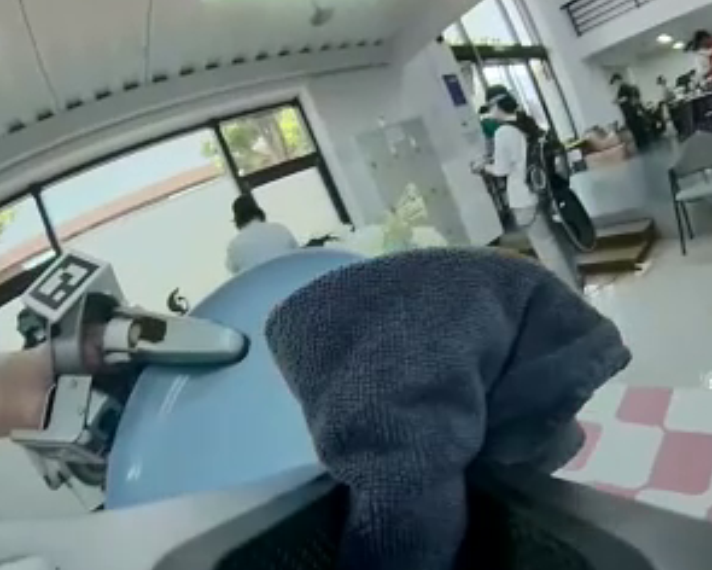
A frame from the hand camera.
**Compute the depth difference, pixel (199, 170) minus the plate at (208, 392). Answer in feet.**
Approx. 9.7 feet

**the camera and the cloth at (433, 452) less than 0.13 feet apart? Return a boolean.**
False

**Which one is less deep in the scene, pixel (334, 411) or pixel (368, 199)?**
Pixel (334, 411)

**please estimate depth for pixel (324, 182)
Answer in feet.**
Approx. 12.3 feet

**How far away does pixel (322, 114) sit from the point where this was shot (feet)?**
Approx. 11.5 feet

